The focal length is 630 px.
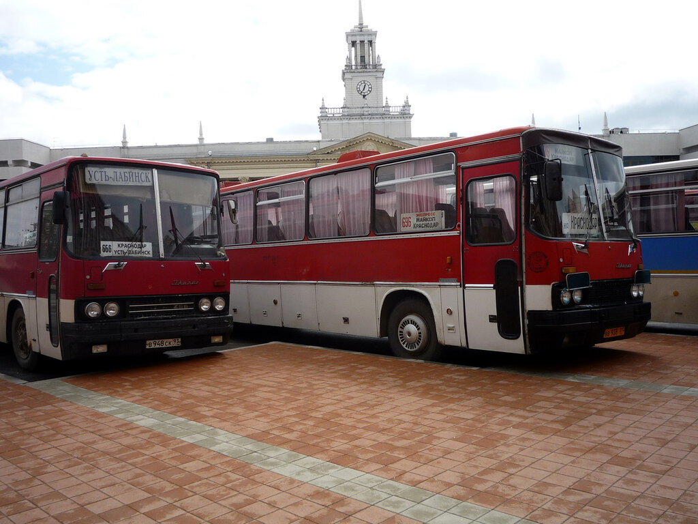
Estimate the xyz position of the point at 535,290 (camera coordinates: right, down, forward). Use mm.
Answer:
(2402, 373, 8141)

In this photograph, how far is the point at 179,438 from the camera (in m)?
5.86

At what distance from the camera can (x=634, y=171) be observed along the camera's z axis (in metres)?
12.9

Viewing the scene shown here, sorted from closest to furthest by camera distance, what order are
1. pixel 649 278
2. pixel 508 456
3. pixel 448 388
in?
pixel 508 456, pixel 448 388, pixel 649 278

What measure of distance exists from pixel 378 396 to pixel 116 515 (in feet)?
12.3

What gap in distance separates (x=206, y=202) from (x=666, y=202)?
28.9ft

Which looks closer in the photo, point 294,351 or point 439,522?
point 439,522

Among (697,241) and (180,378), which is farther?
(697,241)

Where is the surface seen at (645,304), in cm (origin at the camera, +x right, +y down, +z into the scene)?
(437, 63, 930)

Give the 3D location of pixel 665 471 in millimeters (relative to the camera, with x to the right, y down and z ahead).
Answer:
(2354, 1554, 4699)

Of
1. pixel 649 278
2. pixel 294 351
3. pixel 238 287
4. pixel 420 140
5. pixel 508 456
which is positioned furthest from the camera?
pixel 420 140

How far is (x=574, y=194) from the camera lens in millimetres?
8594

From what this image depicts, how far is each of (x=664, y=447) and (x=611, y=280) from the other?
3889 millimetres

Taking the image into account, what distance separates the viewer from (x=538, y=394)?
7262 mm

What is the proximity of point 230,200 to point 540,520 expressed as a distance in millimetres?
8184

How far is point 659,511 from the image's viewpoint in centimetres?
400

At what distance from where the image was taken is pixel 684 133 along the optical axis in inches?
2522

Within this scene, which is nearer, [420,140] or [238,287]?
[238,287]

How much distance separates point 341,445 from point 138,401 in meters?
3.10

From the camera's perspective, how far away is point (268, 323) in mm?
13445

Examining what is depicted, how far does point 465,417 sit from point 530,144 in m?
3.89

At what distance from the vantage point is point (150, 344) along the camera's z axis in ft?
30.1

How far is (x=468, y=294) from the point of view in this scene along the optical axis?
898cm
